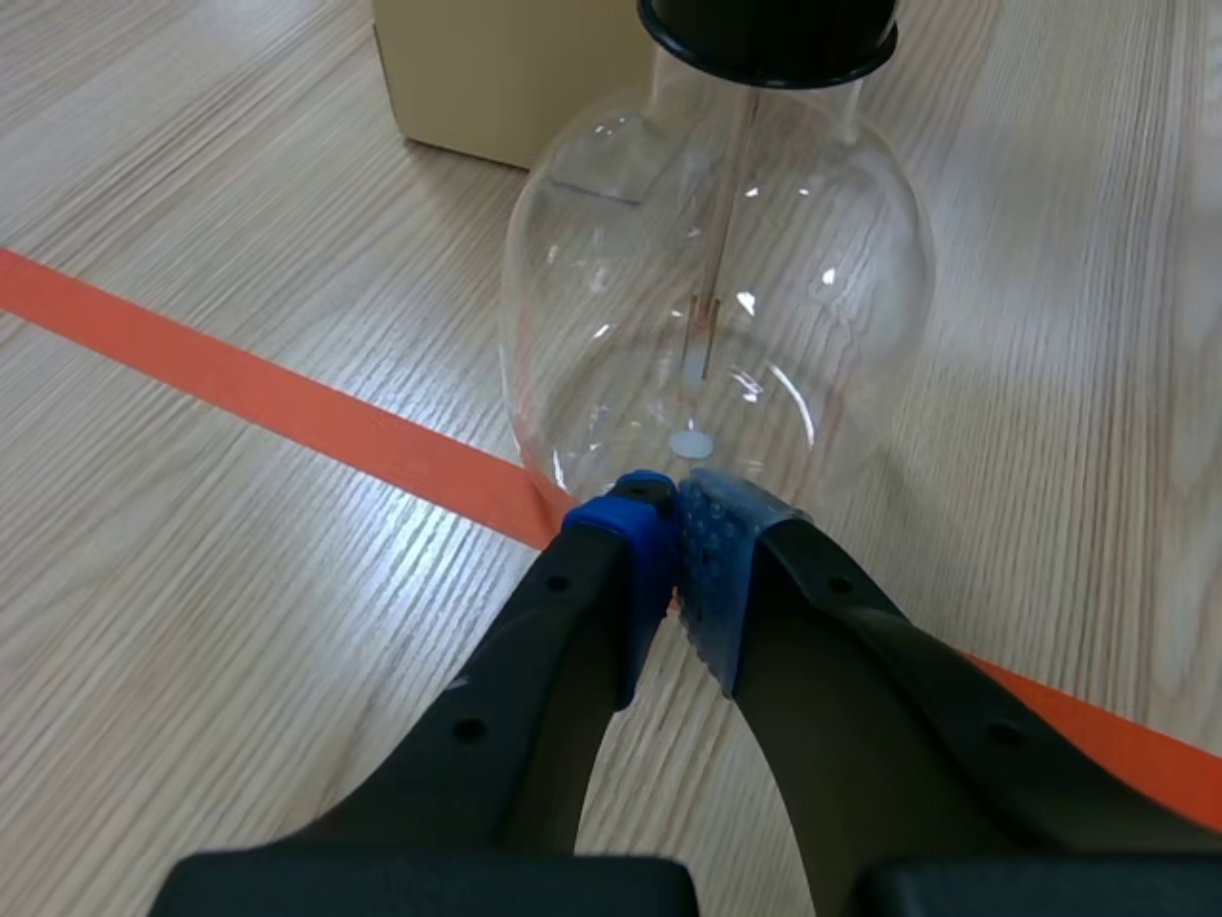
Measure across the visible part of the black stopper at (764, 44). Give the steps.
True span ~ 3.5 cm
Edges: (661, 44), (894, 44)
Span in pixels = 894 - 661 = 233 px
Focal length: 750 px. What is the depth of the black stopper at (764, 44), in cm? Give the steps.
Distance = focal length * true span / span in pixels = 750 * 3.5 / 233 = 11.3 cm
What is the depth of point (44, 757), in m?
0.163
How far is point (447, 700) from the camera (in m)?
0.072
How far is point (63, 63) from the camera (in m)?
0.294
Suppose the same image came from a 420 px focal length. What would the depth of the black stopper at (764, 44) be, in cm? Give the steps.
Distance = focal length * true span / span in pixels = 420 * 3.5 / 233 = 6.3 cm
